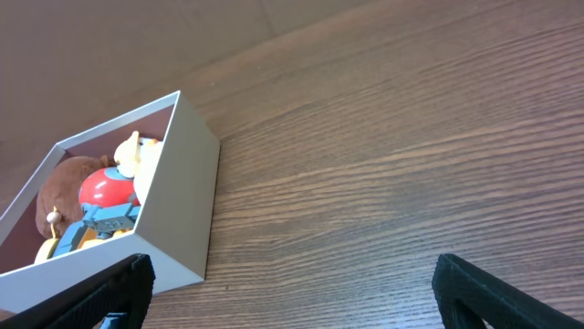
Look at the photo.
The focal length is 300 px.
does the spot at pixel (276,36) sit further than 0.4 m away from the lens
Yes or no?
yes
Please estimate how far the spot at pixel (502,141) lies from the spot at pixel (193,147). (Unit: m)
0.297
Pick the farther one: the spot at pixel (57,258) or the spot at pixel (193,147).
spot at pixel (193,147)
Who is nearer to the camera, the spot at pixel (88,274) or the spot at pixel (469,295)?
spot at pixel (469,295)
